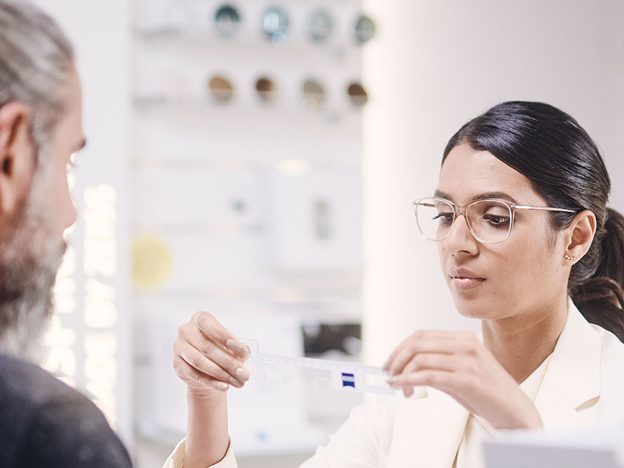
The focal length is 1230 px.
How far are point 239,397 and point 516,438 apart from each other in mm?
3349

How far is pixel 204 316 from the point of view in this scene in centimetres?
207

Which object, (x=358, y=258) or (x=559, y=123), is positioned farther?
(x=358, y=258)

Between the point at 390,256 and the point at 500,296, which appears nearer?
the point at 500,296

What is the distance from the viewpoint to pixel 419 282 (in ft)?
17.4

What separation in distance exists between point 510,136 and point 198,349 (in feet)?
2.42

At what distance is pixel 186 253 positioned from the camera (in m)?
4.81

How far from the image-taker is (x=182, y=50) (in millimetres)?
4810

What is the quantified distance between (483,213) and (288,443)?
7.75 ft

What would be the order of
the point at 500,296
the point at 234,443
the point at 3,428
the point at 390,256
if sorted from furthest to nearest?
the point at 390,256, the point at 234,443, the point at 500,296, the point at 3,428

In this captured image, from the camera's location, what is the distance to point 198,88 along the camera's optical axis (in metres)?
4.82

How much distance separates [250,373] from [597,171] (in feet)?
2.74

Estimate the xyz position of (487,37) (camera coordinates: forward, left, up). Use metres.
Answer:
(5.49, -0.79, 0.88)

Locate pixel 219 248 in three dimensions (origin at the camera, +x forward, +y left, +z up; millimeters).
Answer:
(4857, 359, -57)

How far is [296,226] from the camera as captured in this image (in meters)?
4.86

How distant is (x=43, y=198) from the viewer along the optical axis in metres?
1.23

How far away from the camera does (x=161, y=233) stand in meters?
4.77

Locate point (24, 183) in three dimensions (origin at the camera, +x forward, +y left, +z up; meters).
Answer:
(1.20, 0.28, 0.05)

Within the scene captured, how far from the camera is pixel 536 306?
2330 millimetres

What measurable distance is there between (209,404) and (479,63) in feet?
11.8

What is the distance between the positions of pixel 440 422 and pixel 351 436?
0.24 meters

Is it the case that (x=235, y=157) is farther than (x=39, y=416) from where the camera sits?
Yes

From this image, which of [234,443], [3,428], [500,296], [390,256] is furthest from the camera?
[390,256]
